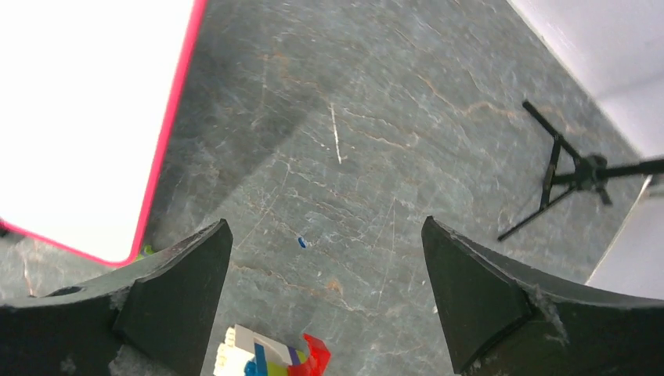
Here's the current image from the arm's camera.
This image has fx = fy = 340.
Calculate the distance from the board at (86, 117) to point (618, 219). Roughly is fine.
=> 25in.
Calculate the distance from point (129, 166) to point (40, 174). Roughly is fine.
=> 3in.
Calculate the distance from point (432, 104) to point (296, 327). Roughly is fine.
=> 12in.
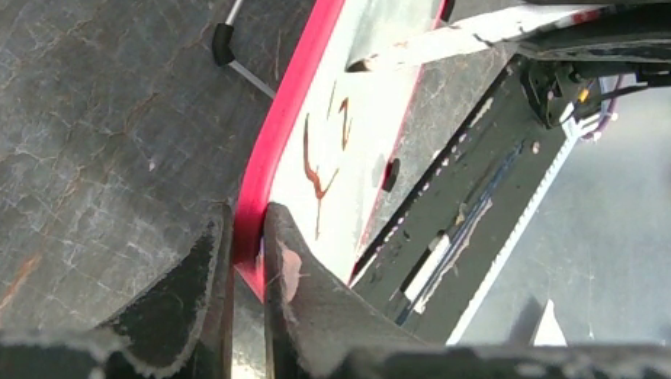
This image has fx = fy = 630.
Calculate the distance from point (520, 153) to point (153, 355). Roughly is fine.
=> 23in.
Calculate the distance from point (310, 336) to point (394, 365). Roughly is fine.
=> 2in.
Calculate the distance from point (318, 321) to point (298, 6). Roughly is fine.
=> 14in.
